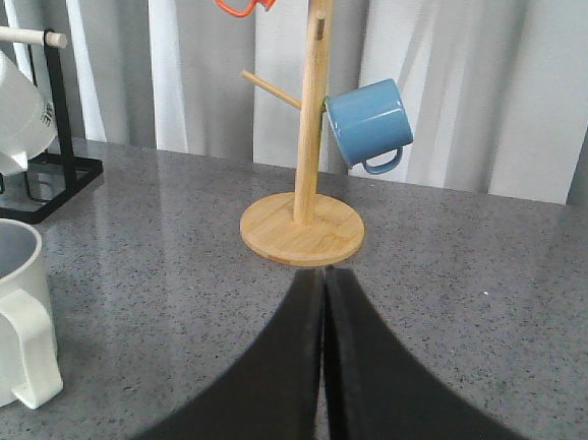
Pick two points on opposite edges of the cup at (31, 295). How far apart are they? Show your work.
True size ~ 11.3 cm
Opposite edges: (31, 227), (31, 407)
Size in the image = 407 - 227 = 180 px
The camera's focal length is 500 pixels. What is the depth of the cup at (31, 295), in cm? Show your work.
Distance from the camera = focal length * true size / size in the image = 500 * 11.3 / 180 = 31.4 cm
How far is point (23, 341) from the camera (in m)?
0.282
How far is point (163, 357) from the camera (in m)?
0.370
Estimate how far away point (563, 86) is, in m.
0.572
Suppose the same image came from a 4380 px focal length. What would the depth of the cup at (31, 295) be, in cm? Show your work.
Distance from the camera = focal length * true size / size in the image = 4380 * 11.3 / 180 = 275.0 cm
